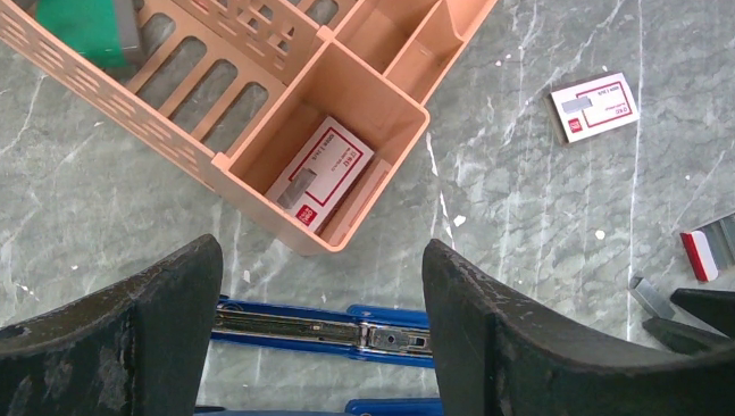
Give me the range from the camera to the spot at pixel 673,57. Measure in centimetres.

~40.9cm

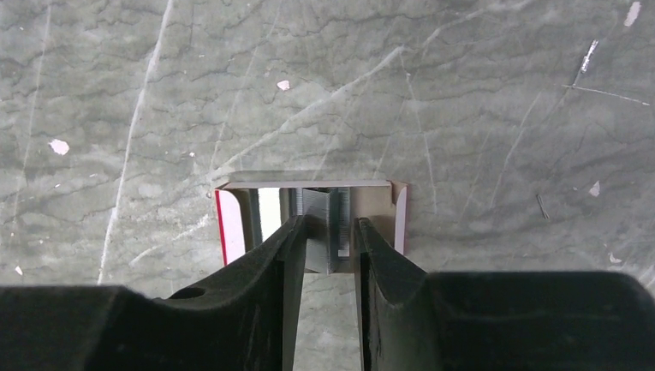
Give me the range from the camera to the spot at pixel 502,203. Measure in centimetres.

~15.3cm

